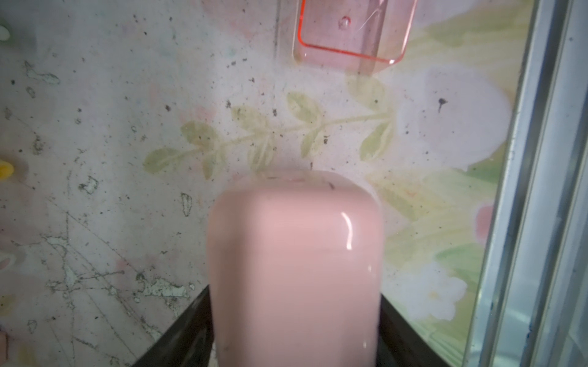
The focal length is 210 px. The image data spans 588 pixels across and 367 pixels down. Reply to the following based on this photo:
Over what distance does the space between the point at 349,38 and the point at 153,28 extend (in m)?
0.115

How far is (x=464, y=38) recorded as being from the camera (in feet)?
0.398

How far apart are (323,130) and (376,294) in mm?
87

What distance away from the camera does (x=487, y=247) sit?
0.140 meters

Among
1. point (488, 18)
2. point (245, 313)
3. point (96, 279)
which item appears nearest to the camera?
point (245, 313)

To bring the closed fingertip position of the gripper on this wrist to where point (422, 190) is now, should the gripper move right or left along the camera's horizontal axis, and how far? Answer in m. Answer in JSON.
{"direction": "right", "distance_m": 0.086}

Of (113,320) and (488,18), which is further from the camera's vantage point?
(113,320)

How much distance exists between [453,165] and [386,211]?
50 millimetres

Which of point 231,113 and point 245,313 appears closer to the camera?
point 245,313

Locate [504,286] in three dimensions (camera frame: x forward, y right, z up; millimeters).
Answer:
(143, 149, -71)

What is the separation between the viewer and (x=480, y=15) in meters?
0.120

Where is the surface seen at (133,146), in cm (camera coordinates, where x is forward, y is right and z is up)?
(13.1, -10.0, 1.9)

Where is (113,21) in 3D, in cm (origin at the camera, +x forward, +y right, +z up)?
(12.0, -10.4, 8.6)

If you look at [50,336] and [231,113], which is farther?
[50,336]

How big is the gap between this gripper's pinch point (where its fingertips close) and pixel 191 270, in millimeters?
84

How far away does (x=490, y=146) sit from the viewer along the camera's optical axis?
0.130 meters

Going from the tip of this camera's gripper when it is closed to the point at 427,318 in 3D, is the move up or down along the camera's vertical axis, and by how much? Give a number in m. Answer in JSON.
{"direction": "down", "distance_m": 0.044}

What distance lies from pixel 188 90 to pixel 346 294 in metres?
0.131

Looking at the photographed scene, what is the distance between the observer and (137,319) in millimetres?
148

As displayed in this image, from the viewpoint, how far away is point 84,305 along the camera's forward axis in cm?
14.7

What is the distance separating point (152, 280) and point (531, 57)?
10.87 inches

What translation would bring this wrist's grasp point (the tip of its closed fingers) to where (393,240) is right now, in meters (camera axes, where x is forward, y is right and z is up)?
(0.044, 0.070, 0.011)

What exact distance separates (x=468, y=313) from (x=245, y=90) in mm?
210

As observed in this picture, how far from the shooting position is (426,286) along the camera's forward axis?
0.144 meters

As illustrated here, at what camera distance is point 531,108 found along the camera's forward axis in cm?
12.7

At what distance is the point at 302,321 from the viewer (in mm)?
66

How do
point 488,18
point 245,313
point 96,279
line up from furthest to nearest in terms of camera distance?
1. point 96,279
2. point 488,18
3. point 245,313
